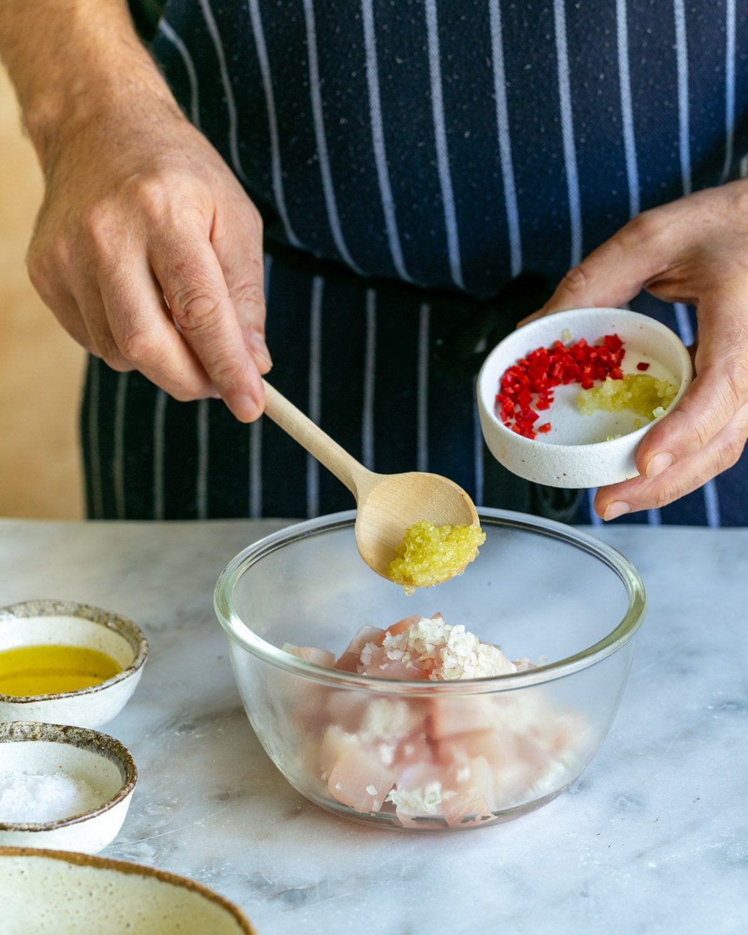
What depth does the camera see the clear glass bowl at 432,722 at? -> 0.62 m
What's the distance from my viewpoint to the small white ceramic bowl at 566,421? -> 0.73 m
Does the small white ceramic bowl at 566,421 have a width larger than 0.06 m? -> Yes
